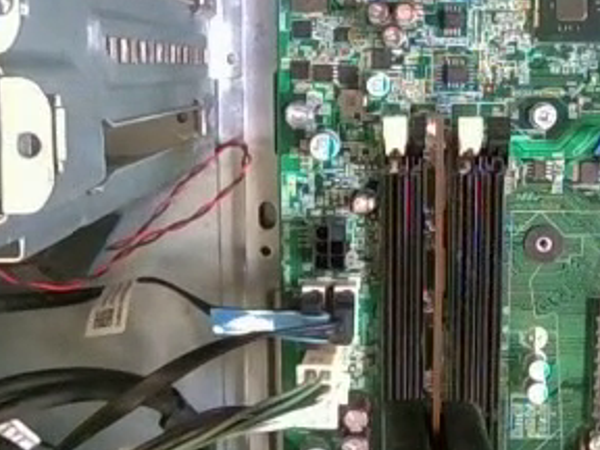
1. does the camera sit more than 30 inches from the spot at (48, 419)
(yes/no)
No.
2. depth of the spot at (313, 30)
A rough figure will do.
About 9 inches from the camera.
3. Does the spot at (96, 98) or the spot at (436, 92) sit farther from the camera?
That's the spot at (436, 92).
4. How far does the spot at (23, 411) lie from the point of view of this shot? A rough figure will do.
The spot at (23, 411) sits about 9 inches away.
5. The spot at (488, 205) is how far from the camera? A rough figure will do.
Maybe 9 inches.
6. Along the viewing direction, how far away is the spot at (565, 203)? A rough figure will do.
That's 10 inches.
